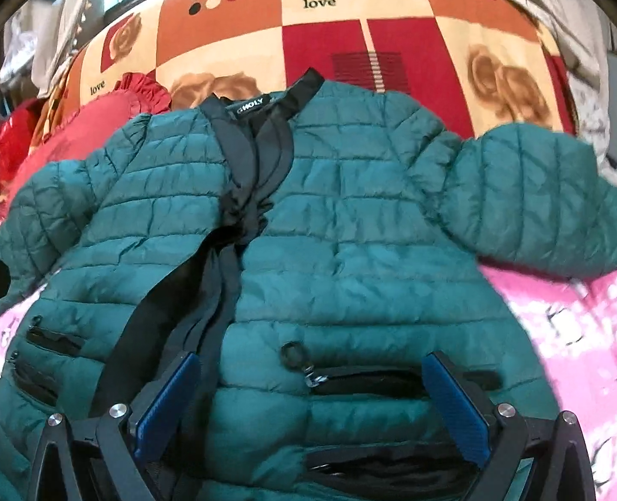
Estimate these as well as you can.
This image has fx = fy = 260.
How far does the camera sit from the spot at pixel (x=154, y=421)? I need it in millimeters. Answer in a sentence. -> The depth of the spot at pixel (x=154, y=421) is 59 mm.
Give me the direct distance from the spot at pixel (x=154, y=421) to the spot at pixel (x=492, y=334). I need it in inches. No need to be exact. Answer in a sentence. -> The vector from the spot at pixel (x=154, y=421) to the spot at pixel (x=492, y=334) has a length of 7 in.
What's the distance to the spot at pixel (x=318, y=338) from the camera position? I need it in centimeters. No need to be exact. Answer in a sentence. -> The range from the camera to the spot at pixel (x=318, y=338) is 13 cm.
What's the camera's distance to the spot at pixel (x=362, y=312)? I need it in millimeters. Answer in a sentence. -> The z-distance from the camera to the spot at pixel (x=362, y=312) is 144 mm.
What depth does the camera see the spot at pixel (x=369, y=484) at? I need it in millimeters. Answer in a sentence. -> The distance from the camera to the spot at pixel (x=369, y=484) is 72 mm.
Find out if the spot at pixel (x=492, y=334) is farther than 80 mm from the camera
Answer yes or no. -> yes
